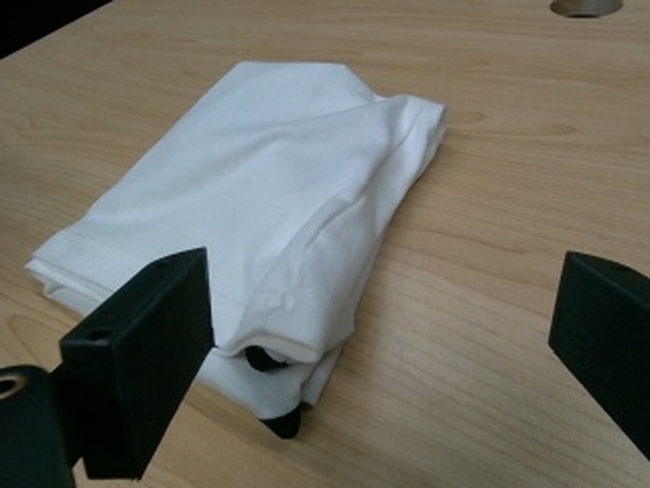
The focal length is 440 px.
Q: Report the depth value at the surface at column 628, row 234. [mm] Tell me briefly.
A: 181 mm from the camera.
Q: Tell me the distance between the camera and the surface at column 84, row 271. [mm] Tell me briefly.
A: Maybe 202 mm.
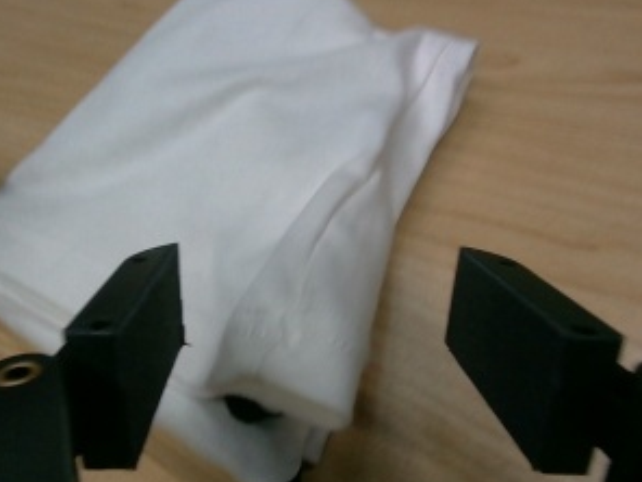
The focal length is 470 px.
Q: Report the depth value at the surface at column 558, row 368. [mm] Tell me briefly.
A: 68 mm from the camera.
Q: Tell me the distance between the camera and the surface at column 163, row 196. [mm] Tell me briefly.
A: Maybe 157 mm.
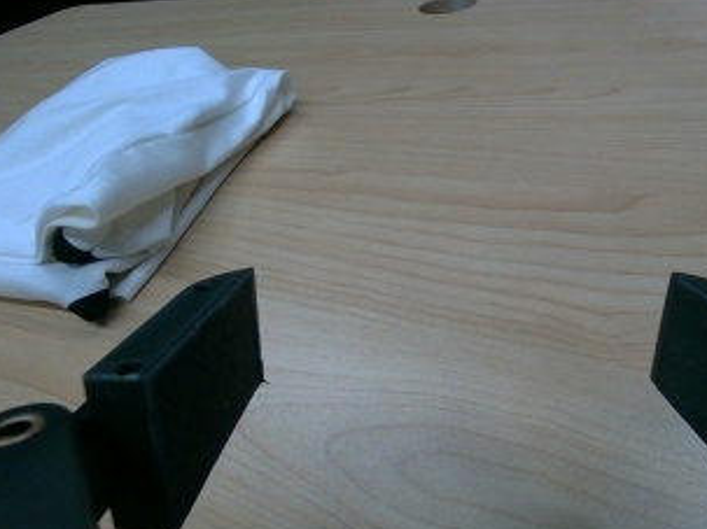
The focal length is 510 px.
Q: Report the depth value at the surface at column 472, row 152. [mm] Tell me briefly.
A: 234 mm from the camera.
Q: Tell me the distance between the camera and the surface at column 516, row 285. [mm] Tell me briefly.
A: Maybe 166 mm.
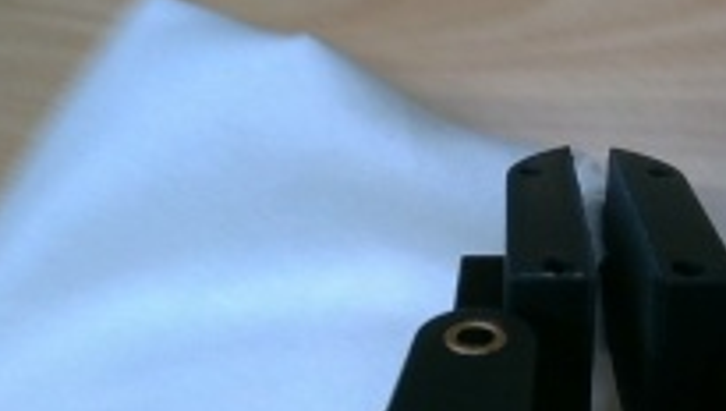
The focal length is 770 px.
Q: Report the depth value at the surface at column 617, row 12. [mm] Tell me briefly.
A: 153 mm from the camera.
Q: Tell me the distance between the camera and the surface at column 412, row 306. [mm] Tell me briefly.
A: Maybe 126 mm.
